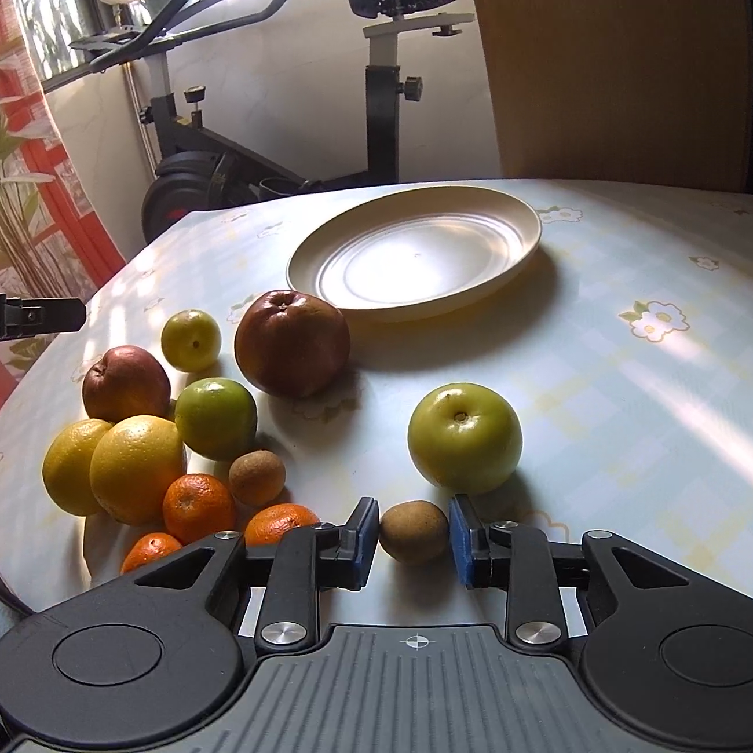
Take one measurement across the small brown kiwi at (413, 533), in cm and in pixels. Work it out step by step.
True span ≈ 2.1 cm
Opposite edges: (413, 500), (414, 565)
Span in the image = √((414 − 413)² + (565 − 500)²) = 65 px
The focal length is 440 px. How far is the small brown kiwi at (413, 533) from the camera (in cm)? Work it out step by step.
Depth = focal length × true span ÷ span in the image = 440 × 2.1 ÷ 65 = 14.2 cm
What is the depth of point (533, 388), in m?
0.222
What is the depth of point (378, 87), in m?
0.656
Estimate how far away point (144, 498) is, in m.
0.182
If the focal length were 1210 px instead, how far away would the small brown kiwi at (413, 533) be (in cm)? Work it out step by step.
Depth = focal length × true span ÷ span in the image = 1210 × 2.1 ÷ 65 = 39.1 cm
